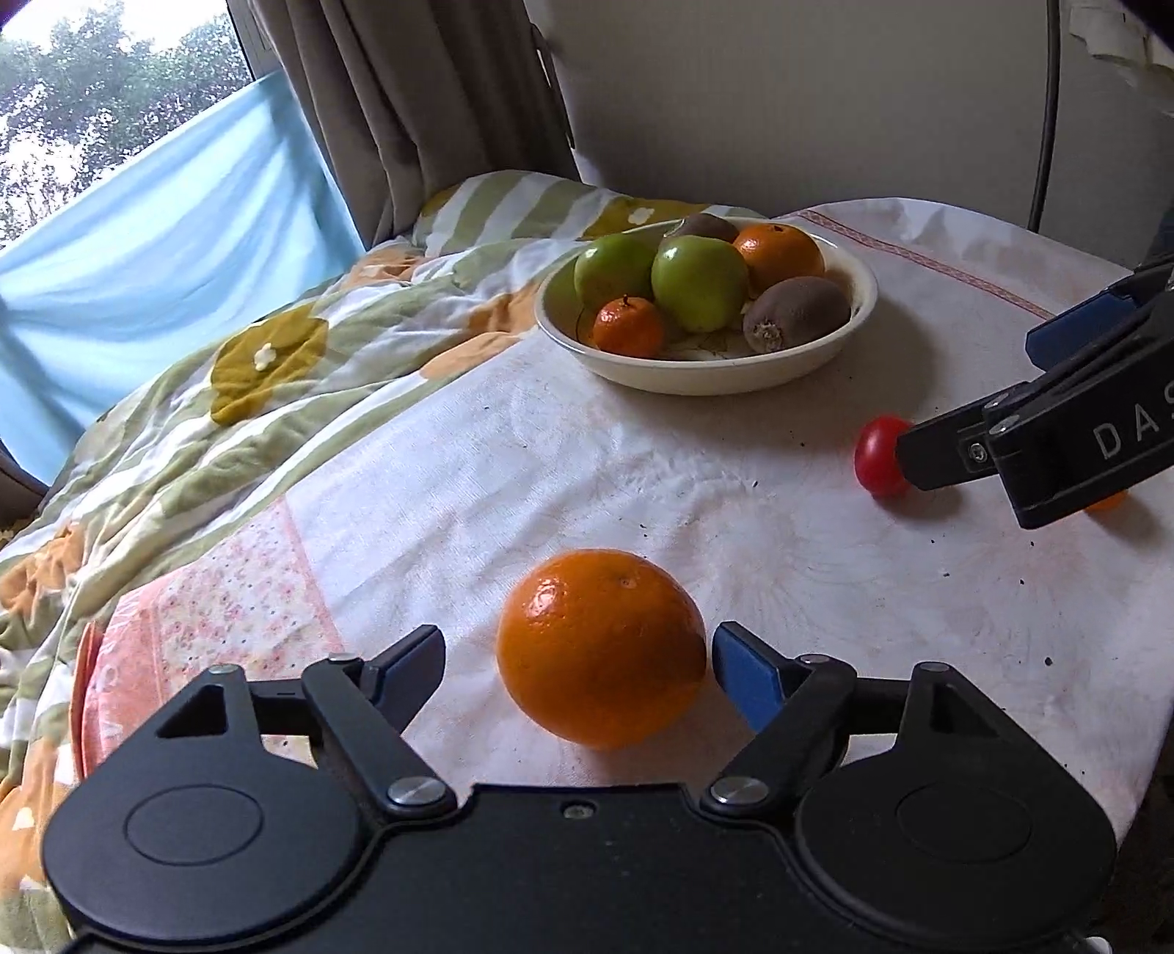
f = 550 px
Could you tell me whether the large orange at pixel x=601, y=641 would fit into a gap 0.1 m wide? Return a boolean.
true
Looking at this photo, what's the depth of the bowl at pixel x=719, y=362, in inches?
8.9 in
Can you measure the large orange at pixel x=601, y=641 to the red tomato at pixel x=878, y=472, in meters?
0.140 m
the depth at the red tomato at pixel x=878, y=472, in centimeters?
19.5 cm
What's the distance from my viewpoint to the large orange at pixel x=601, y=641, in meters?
0.128 m
